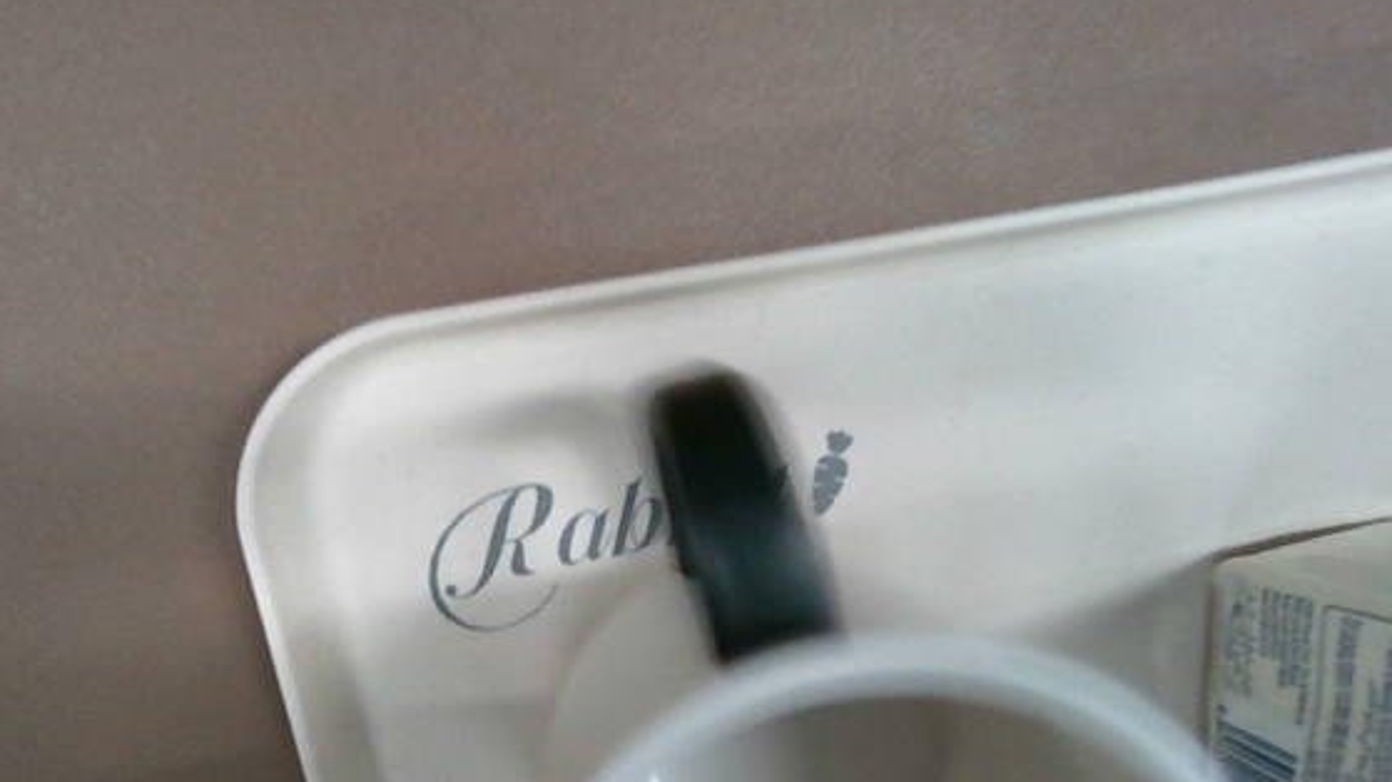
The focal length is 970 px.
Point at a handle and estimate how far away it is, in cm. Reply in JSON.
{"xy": [748, 554], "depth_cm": 14.5}
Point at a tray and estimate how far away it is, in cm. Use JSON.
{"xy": [1069, 404], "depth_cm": 19.9}
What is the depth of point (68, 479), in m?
0.171
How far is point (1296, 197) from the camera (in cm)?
19.7
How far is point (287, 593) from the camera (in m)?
0.176
